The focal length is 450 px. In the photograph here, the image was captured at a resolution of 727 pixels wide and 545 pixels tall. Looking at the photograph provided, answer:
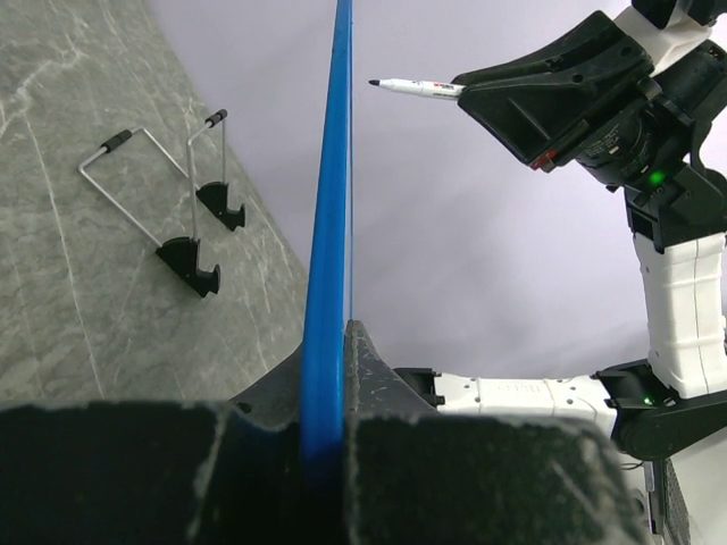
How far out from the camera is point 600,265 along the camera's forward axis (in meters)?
0.737

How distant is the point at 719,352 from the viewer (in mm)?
438

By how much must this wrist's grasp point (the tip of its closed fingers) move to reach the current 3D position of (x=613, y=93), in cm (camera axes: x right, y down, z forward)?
(17.8, -14.2, 15.1)

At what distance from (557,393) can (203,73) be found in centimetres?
73.8

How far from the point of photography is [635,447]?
1.526 ft

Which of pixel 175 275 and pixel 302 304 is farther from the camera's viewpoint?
pixel 302 304

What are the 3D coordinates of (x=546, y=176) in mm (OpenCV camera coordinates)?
(300, -161, 719)

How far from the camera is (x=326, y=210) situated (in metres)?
0.093

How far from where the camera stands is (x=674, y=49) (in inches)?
11.72

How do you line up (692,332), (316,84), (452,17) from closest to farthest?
(692,332) → (452,17) → (316,84)

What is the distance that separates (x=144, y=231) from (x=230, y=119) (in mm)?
401

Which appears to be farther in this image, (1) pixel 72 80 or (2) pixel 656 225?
(1) pixel 72 80

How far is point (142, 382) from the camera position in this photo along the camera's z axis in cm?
35.9

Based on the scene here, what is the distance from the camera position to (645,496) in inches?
23.62

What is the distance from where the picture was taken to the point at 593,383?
19.70 inches

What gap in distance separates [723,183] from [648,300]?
5.07 inches

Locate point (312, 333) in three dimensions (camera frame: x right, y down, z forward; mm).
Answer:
(-8, 10, 75)

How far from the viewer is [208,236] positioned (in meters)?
0.555

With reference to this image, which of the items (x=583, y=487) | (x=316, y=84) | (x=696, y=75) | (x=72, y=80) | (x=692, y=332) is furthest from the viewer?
(x=316, y=84)

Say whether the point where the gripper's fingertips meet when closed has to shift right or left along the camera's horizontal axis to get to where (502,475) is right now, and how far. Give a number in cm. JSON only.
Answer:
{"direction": "right", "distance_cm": 1.6}

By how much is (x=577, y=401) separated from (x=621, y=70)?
13.39 inches

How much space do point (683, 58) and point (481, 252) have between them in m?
0.440

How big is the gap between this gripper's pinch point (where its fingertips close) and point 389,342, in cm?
68.3

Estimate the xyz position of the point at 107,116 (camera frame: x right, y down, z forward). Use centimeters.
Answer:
(-28.4, -17.7, 49.1)

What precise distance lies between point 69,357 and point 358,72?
0.607 meters

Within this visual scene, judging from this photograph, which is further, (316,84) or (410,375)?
(316,84)

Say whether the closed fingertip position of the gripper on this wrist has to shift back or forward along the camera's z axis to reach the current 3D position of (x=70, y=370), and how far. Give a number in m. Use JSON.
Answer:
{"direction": "forward", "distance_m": 0.160}
